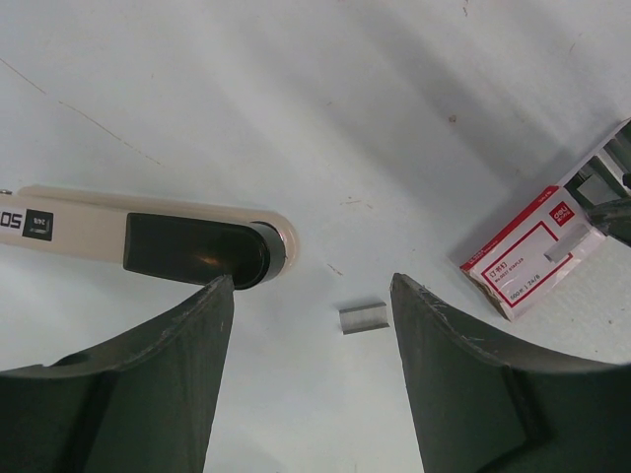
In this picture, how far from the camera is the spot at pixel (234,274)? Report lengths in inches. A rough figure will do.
It's roughly 6 inches from the lens.
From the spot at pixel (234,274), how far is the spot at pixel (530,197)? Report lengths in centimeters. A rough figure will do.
Just about 17 centimeters.
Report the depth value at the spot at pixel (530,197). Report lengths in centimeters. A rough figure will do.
21 centimeters.
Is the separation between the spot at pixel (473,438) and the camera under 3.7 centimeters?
no
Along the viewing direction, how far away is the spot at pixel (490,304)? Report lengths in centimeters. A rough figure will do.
Roughly 22 centimeters.
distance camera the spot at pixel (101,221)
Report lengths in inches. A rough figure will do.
The camera is 7 inches from the spot at pixel (101,221).
